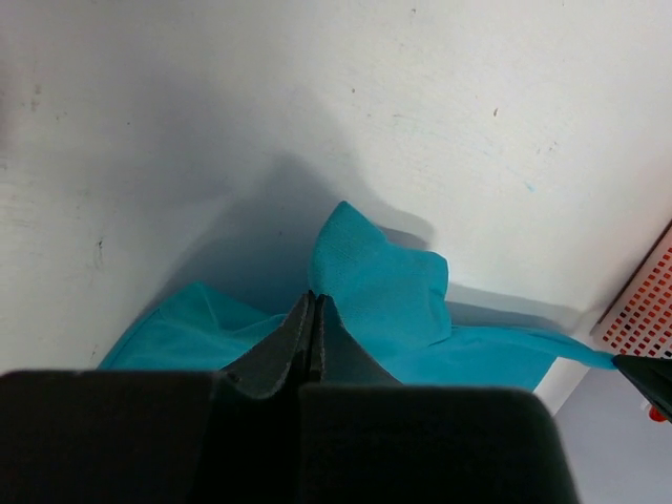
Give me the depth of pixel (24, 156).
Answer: Depth: 135 millimetres.
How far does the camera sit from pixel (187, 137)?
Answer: Its depth is about 160 millimetres.
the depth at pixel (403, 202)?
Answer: Close to 246 millimetres.
